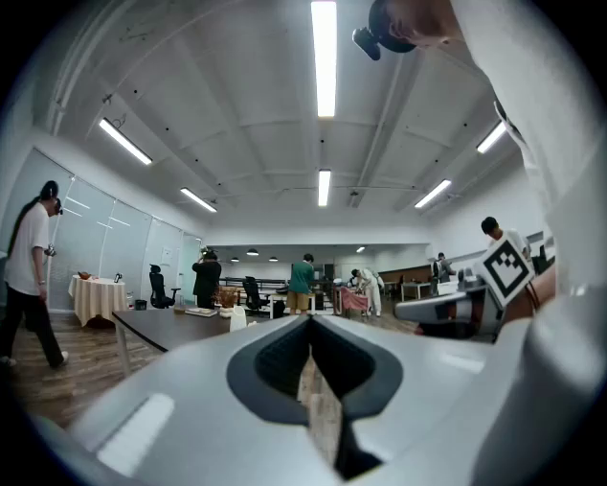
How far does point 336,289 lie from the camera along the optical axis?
3810mm

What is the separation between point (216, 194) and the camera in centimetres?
374.6

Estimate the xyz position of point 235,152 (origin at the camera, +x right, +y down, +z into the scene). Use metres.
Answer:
(-1.524, -2.001, 2.737)

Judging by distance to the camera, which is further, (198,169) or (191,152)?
(198,169)

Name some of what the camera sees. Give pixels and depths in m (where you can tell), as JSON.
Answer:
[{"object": "walking person", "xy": [30, 271]}, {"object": "vase", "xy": [237, 319], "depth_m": 0.537}]

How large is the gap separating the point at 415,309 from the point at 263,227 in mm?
4610

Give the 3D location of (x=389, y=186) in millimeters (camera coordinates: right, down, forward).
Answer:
(2323, -1542, 3431)

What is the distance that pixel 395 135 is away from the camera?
184.1cm

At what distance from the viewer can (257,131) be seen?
90.99 inches

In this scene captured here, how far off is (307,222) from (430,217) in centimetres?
435.7

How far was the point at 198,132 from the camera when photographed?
2.059 metres

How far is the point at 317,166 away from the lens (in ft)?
9.865

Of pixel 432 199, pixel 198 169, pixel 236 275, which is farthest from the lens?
pixel 236 275

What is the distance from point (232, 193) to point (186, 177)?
1.438m

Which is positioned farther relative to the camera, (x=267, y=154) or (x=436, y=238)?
(x=436, y=238)

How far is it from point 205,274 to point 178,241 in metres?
2.490

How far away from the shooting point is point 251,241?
4.421m

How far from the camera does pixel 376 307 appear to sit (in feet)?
11.210
